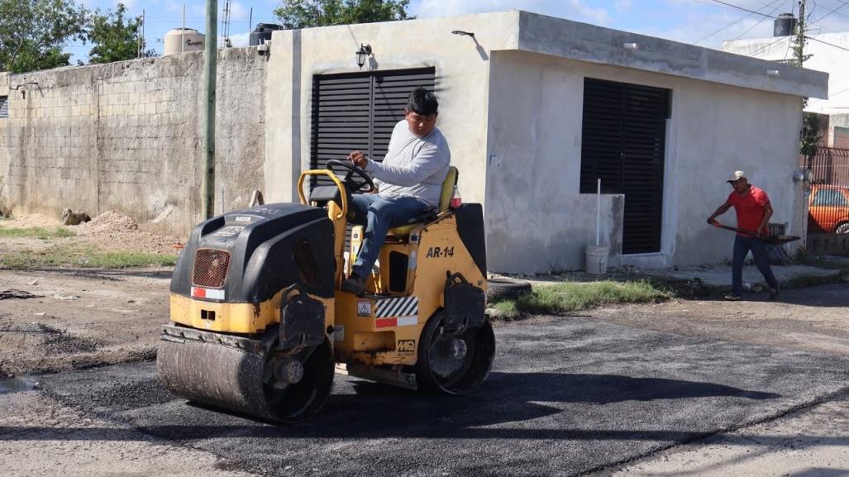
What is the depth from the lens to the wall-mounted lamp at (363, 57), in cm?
1482.0
